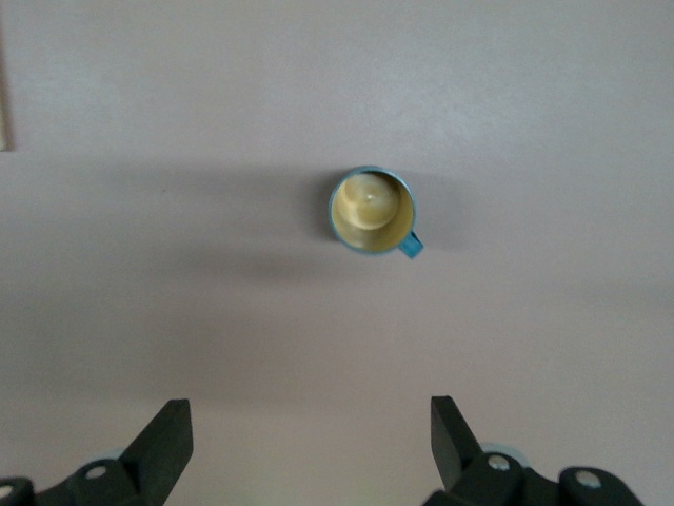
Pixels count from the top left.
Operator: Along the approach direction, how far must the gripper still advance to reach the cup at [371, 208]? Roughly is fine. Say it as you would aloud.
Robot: three hundred twenty-three millimetres
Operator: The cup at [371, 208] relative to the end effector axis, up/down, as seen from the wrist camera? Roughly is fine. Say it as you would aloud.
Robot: seventy-seven millimetres up
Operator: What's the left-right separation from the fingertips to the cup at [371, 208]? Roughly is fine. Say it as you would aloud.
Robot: fifty-one millimetres right
